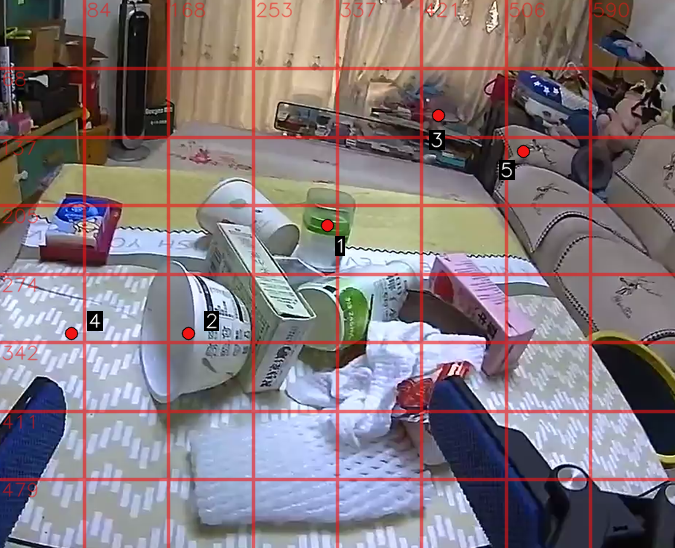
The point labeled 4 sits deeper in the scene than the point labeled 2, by 0.052 meters.
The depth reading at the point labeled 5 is 2.131 meters.
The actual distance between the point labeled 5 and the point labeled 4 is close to 2.277 meters.
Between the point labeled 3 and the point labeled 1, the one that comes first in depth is the point labeled 1.
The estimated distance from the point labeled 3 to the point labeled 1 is 2.606 meters.
